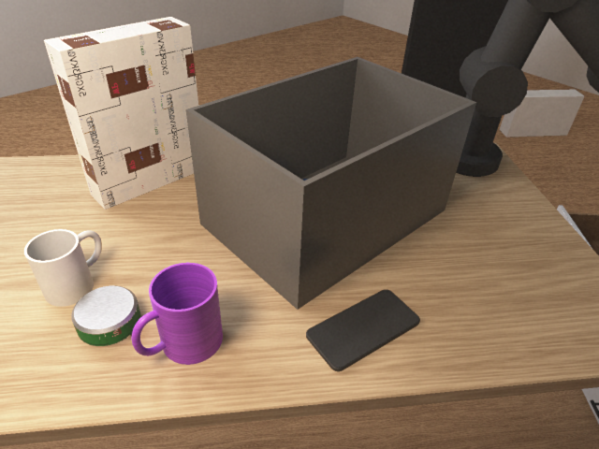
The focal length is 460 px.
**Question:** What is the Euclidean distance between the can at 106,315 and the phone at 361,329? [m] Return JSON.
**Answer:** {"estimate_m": 0.347}

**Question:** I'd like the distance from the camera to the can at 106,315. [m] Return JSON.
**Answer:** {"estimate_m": 0.617}

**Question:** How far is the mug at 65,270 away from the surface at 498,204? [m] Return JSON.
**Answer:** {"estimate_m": 0.770}

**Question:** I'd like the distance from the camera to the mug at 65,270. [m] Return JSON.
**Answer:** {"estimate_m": 0.637}

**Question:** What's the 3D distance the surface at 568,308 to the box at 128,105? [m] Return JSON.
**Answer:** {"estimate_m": 0.775}

